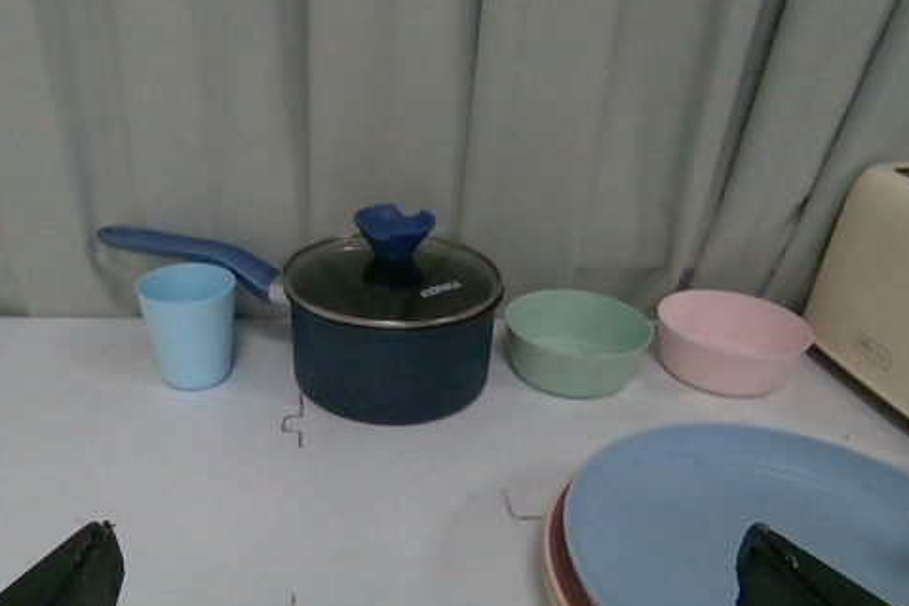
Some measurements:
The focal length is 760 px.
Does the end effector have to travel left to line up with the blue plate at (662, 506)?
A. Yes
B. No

B. No

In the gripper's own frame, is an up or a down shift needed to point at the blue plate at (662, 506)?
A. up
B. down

B. down

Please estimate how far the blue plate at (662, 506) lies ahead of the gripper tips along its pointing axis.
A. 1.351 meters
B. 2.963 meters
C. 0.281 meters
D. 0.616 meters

C. 0.281 meters

